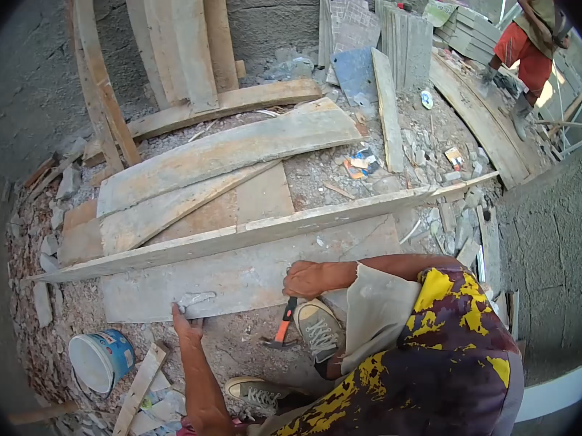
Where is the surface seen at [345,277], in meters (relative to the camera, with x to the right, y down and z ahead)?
(0.101, 0.110, 0.395)

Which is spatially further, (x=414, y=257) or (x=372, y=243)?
(x=372, y=243)

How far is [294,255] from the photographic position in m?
0.595

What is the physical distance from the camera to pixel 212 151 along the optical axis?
0.633m

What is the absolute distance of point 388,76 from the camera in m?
0.727

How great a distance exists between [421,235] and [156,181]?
87.6cm

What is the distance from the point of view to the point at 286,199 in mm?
640

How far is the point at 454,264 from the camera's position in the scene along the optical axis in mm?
279

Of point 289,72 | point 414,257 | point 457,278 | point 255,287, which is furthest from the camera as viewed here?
point 289,72

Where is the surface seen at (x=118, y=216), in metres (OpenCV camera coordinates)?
(-0.573, -0.006, 0.583)

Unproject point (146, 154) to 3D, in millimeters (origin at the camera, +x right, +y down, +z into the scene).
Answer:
(-592, -265, 754)

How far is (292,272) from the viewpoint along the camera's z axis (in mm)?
466

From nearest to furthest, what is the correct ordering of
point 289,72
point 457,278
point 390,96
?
point 457,278 → point 390,96 → point 289,72

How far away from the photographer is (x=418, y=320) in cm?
22.2

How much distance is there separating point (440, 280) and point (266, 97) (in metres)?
0.790

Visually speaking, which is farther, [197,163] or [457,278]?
[197,163]

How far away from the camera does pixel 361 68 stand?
29.52 inches

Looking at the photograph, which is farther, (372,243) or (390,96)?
(390,96)

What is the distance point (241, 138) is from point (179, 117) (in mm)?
321

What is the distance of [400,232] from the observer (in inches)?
26.08

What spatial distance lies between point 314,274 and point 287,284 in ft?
0.243

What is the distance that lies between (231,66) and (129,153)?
491mm

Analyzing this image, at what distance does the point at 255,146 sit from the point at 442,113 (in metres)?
0.954
